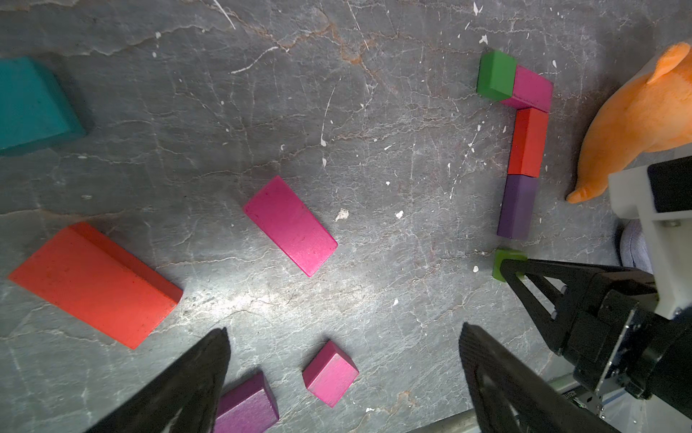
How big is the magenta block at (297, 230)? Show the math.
Physical span ~ 6.0 cm
Opposite edges: (259, 191), (326, 259)
Span in pixels = sqrt((326 - 259)**2 + (259 - 191)**2) = 95 px
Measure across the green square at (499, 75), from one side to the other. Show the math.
Physical span ~ 3.2 cm
Opposite edges: (479, 72), (514, 78)
Span in pixels = sqrt((514 - 479)**2 + (78 - 72)**2) = 36 px
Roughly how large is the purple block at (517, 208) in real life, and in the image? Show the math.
Physical span ~ 5.9 cm
Opposite edges: (512, 238), (523, 175)
Span in pixels = sqrt((523 - 512)**2 + (238 - 175)**2) = 64 px
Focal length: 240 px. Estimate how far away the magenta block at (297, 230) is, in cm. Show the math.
Distance = focal length * physical span / span in pixels = 240 * 6.0 / 95 = 15.2 cm
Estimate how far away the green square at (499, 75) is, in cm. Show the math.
Distance = focal length * physical span / span in pixels = 240 * 3.2 / 36 = 21.3 cm
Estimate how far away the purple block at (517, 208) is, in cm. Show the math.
Distance = focal length * physical span / span in pixels = 240 * 5.9 / 64 = 22.1 cm
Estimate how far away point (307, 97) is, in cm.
16.1
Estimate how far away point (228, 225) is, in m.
0.151
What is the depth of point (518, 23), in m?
0.232
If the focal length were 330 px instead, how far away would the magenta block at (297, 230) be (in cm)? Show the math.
Distance = focal length * physical span / span in pixels = 330 * 6.0 / 95 = 20.8 cm
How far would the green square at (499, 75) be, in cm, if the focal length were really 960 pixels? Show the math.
Distance = focal length * physical span / span in pixels = 960 * 3.2 / 36 = 85.3 cm
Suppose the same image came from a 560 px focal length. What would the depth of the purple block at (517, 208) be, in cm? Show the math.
Distance = focal length * physical span / span in pixels = 560 * 5.9 / 64 = 51.6 cm
